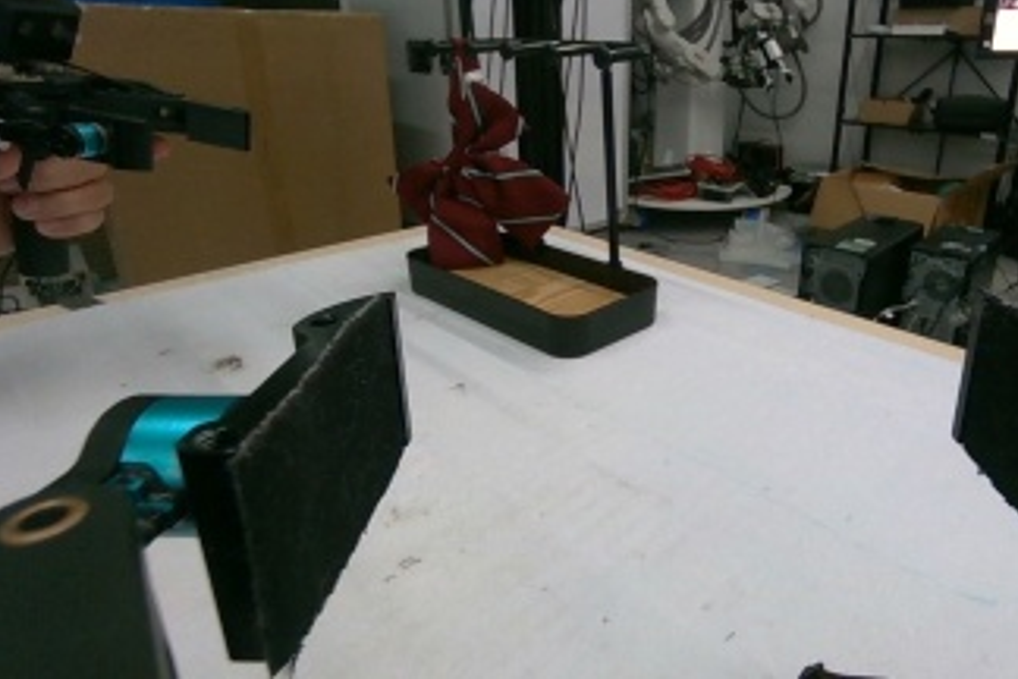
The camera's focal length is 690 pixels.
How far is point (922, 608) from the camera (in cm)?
25.1
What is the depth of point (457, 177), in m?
0.555
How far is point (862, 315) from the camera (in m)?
1.645
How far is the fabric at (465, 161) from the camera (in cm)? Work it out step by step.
Physical span ≈ 11.6 cm
Endpoints: (402, 200), (521, 129)
Span in pixels = √((521 - 402)² + (200 - 129)²) = 139 px
Depth = focal length × physical span / span in pixels = 690 × 11.6 / 139 = 57.6 cm
